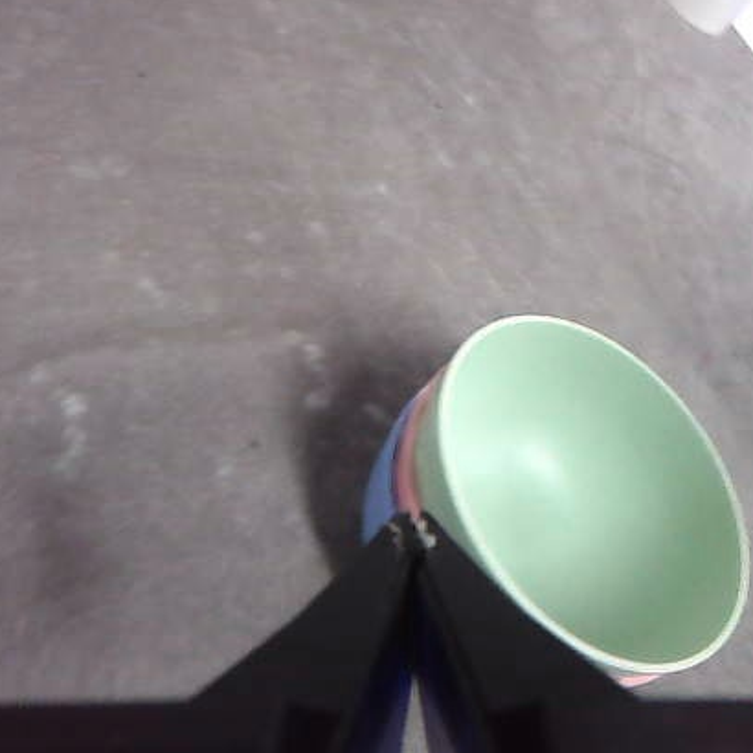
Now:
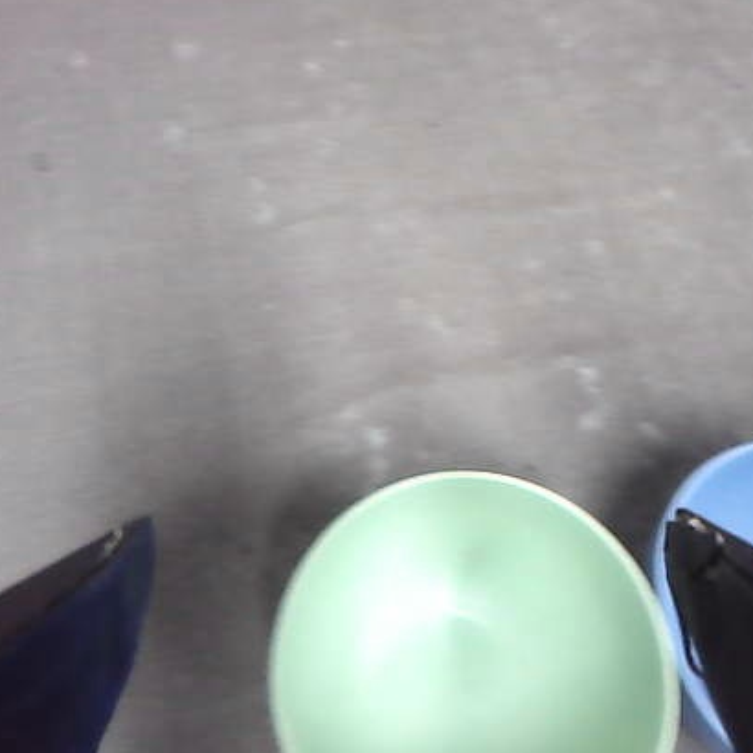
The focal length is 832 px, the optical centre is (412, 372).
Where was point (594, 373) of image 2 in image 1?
[319, 351]
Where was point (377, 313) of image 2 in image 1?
[75, 264]
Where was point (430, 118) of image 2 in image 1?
[139, 68]
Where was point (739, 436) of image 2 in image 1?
hidden
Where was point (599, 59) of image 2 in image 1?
[315, 52]
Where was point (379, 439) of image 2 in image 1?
[77, 407]
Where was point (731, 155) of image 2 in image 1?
[436, 164]
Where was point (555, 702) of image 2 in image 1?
hidden
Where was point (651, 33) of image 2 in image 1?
[362, 40]
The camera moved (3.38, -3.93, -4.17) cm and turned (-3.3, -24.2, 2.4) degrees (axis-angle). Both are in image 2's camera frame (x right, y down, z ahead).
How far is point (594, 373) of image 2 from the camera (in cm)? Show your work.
Match in image 1: (319, 351)
Lens distortion: small
With the camera's turn undone = (319, 351) rotated by (3.3, 24.2, -2.4) degrees = (678, 297)
Disparity in x = 678 - 594 = 84 px
Pixels from centre = 678 - 412 = 266 px
Depth = (focal length × move right - pixels from centre × move ahead) / disparity = (832 × 3.38 - 266 × (-4.17)) / 84 = (2812.16 - (-1109.22)) / 84 = 3921.38 / 84 = 46.7 cm
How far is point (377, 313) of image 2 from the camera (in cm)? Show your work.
Match in image 1: (75, 264)
Lens distortion: small
With the camera's turn undone = (75, 264) rotated by (3.3, 24.2, -2.4) degrees = (437, 230)
Disparity in y = 230 - 313 = -83 px
Pixels from centre = 230 - 372 = -142 px
Depth = (focal length × move down - pixels from centre × move ahead) / disparity = (832 × (-3.93) - (-142) × (-4.17)) / (-83) = (-3269.76 - 592.14) / (-83) = -3861.9 / (-83) = 46.5 cm
